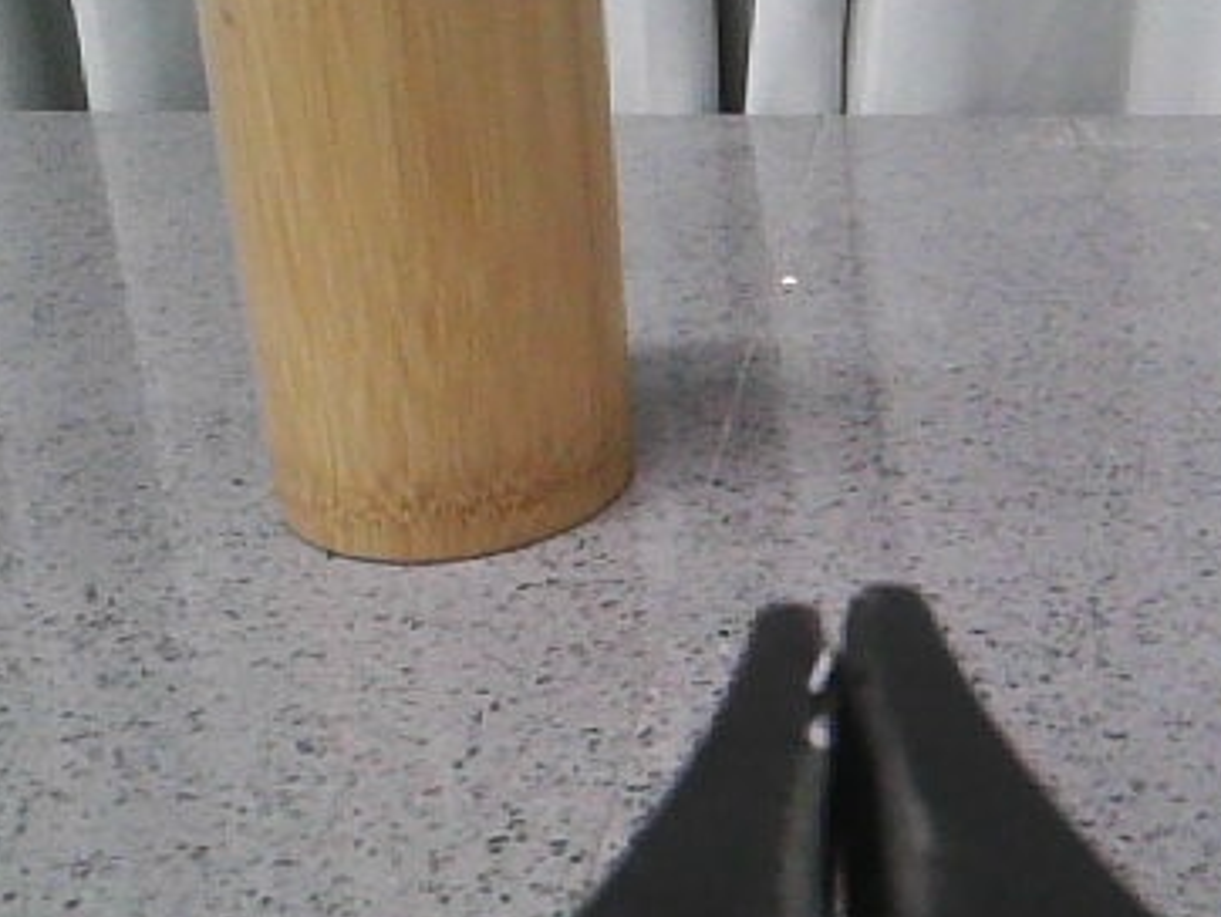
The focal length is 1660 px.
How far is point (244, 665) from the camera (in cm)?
31.1
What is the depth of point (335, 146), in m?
0.310
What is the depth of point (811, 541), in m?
0.350
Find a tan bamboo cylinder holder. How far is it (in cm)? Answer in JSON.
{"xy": [403, 38], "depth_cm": 30.4}
